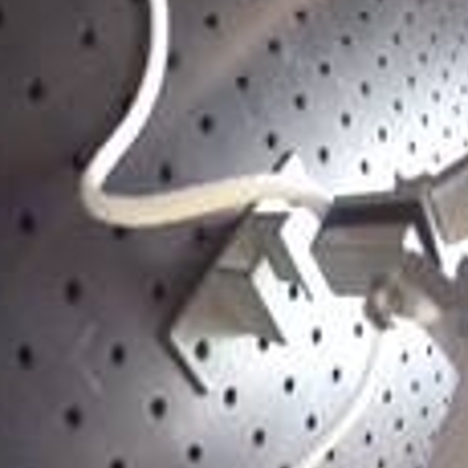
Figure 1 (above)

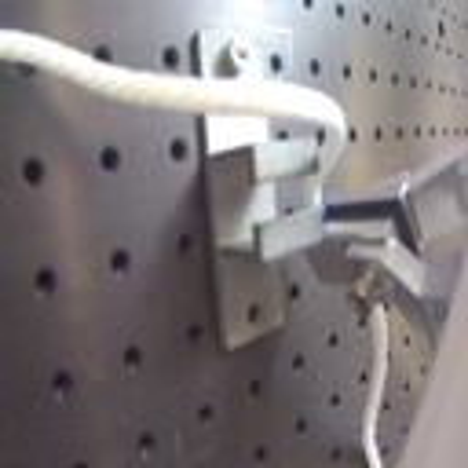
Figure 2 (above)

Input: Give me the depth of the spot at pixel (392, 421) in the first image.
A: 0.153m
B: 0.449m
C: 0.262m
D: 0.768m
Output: C: 0.262m
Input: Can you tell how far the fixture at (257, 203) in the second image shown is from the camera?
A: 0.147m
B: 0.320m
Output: A: 0.147m
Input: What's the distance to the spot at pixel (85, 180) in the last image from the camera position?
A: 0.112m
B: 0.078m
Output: A: 0.112m
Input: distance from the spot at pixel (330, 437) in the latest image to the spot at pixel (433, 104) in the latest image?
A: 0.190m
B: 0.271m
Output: A: 0.190m
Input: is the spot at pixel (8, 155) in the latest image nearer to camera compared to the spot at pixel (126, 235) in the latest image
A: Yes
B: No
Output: A: Yes
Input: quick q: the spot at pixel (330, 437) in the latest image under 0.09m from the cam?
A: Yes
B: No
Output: B: No
